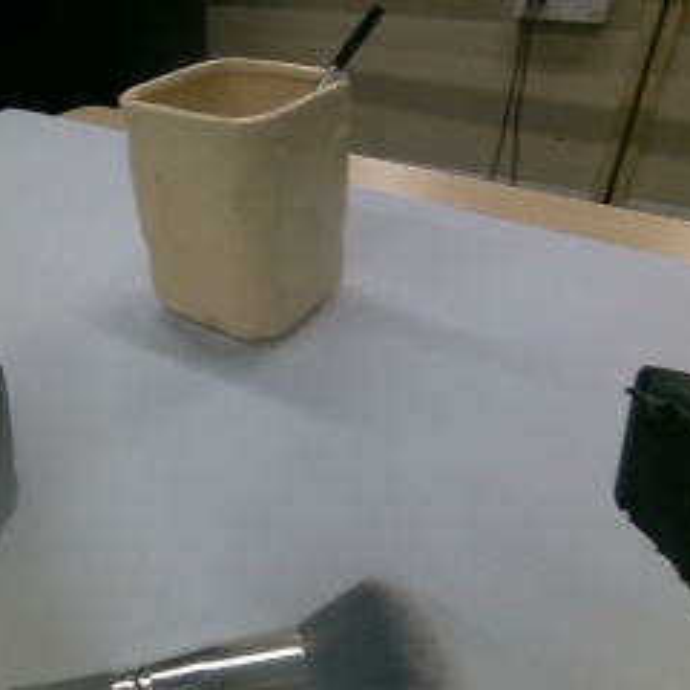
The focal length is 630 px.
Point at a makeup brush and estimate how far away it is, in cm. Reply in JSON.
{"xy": [357, 648], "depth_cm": 16.3}
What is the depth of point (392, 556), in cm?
20.4
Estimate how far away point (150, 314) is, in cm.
32.7
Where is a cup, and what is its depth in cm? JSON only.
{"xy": [234, 127], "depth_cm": 23.3}
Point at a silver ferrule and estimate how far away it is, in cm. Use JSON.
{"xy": [257, 662], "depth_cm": 16.4}
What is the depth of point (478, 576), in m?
0.197
